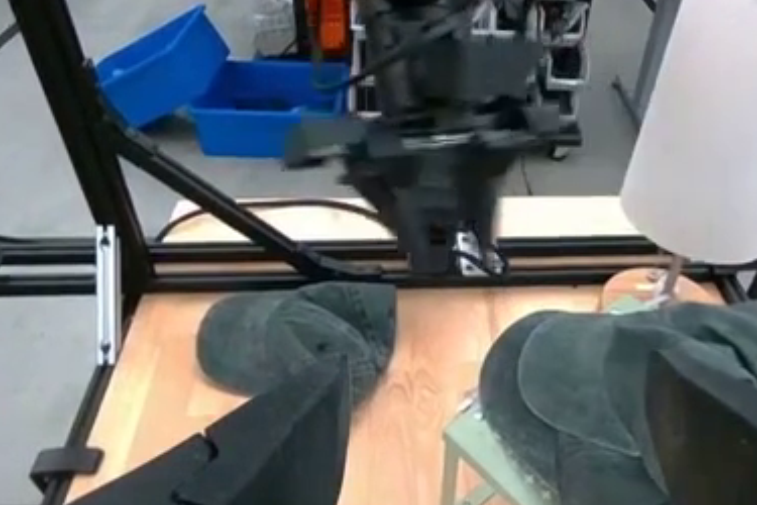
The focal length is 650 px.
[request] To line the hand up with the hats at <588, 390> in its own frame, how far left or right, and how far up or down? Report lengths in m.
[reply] Go 0.094 m right and 0.178 m down.
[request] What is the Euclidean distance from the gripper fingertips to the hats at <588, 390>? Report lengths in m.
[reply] It measures 0.348 m.
